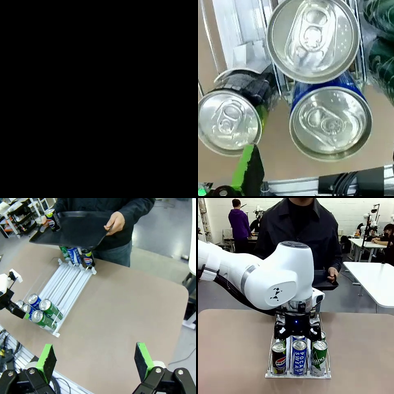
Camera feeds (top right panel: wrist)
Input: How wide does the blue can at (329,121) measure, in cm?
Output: 5.1cm
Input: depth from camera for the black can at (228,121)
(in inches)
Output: 6.4in
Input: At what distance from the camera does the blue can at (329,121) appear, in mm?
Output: 147mm
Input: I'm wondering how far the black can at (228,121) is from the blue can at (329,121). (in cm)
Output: 7.1cm
